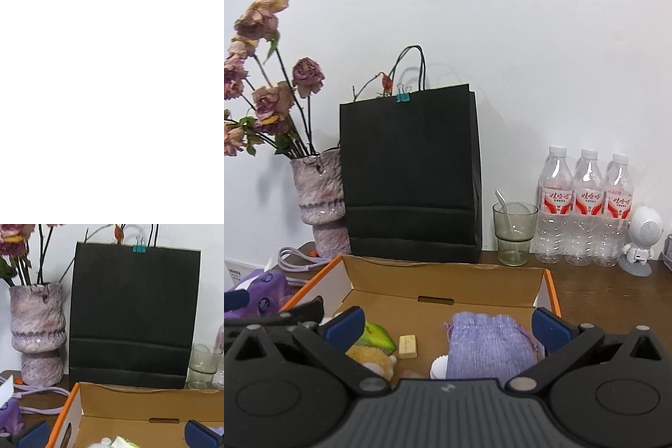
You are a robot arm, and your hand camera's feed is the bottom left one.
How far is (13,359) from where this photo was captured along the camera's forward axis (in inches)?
23.50

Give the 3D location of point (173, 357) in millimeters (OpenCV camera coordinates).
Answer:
(127, 43, 427)

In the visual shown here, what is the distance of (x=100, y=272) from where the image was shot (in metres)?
0.415

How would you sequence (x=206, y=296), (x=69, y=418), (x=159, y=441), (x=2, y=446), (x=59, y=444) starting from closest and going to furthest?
(x=2, y=446) → (x=59, y=444) → (x=69, y=418) → (x=159, y=441) → (x=206, y=296)

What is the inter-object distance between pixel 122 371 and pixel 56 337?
165 mm

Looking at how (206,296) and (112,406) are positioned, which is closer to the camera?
(112,406)

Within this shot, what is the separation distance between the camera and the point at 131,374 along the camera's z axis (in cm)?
44.7

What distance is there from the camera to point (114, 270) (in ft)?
1.359

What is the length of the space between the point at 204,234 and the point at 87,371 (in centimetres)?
44.8

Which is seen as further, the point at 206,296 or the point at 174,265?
the point at 206,296

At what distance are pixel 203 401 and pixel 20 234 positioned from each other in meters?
0.447

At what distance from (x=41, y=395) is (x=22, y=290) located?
234 mm

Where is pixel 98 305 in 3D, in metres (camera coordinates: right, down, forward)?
(-0.027, -0.061, 0.426)

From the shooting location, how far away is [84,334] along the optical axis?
437 millimetres

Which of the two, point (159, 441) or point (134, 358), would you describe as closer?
point (159, 441)

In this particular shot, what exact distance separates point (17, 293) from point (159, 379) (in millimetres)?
357

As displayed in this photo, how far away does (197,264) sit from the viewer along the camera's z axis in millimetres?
377

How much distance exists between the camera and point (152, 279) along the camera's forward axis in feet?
1.340

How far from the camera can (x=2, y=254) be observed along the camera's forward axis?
1.081 ft

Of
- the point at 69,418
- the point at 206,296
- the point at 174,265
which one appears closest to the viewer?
the point at 69,418

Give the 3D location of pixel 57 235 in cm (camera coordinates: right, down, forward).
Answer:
(-14.0, -26.7, 50.0)

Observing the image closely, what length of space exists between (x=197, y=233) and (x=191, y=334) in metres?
0.274

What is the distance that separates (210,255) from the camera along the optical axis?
1.567ft
